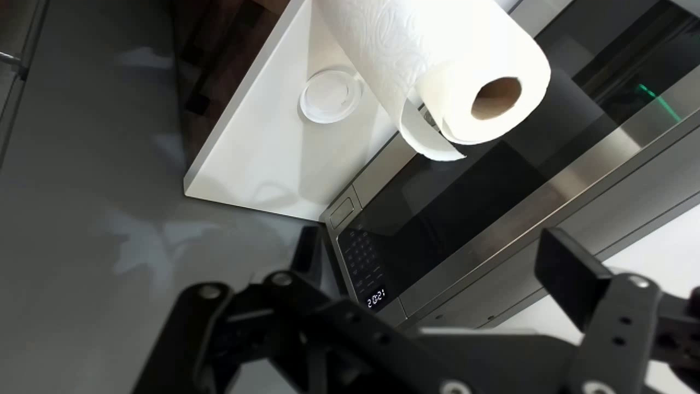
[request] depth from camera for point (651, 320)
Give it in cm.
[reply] 9
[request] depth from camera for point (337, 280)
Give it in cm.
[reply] 78
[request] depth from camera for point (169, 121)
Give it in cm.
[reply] 78
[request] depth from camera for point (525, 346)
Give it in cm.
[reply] 9
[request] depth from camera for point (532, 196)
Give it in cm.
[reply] 52
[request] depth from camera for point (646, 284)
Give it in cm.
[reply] 11
